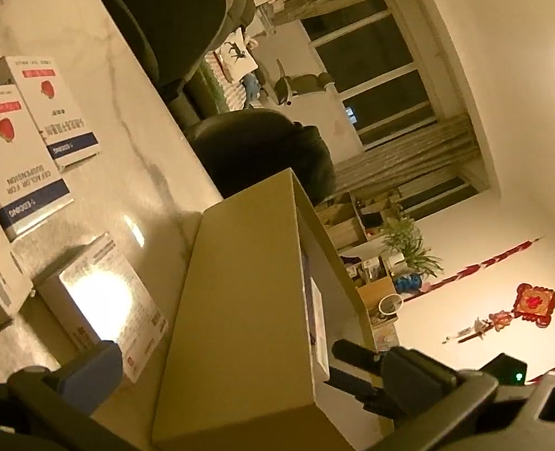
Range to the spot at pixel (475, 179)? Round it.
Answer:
The distance from the camera to the spot at pixel (475, 179) is 440 centimetres.
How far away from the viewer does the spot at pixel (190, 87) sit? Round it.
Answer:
Along the camera's viewing axis, the spot at pixel (190, 87) is 117 centimetres out.
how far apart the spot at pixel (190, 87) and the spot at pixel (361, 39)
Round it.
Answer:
Straight-line distance, the spot at pixel (190, 87) to the spot at pixel (361, 39): 392 centimetres.
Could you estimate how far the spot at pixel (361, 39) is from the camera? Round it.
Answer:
The z-distance from the camera to the spot at pixel (361, 39) is 442 centimetres.
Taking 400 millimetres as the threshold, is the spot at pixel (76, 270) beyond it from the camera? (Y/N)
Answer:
N
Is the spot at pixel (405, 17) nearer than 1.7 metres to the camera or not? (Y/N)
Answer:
N
